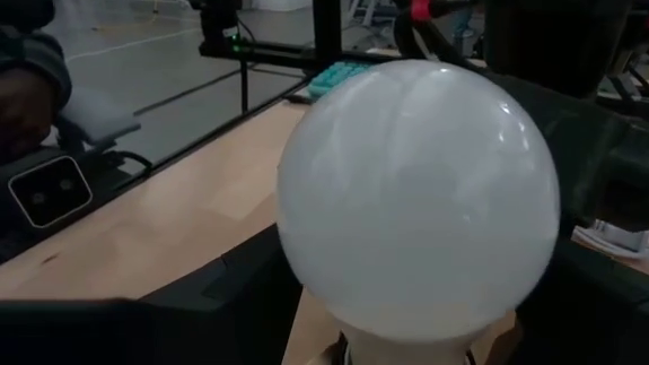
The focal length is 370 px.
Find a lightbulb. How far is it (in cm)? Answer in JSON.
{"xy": [420, 193], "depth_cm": 5.4}
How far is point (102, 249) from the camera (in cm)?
26.1
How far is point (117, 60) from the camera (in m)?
3.229
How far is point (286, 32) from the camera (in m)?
3.614
